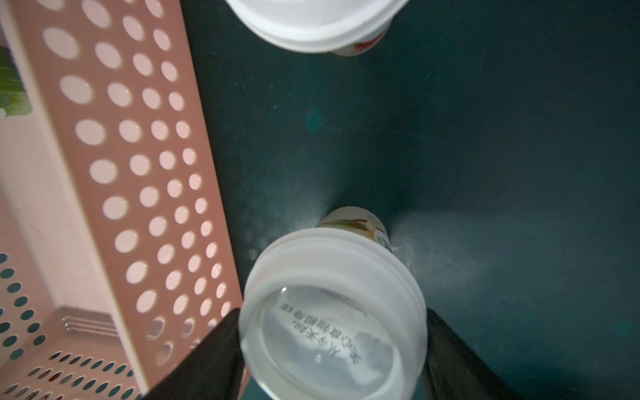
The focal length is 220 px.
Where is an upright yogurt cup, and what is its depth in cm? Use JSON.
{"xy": [332, 343], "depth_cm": 7.9}
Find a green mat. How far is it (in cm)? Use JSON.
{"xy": [484, 138], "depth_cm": 12.1}
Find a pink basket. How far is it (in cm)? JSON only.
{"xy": [113, 172], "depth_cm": 9.1}
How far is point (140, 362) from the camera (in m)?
0.099
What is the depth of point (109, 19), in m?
0.091
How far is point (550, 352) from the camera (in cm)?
14.1
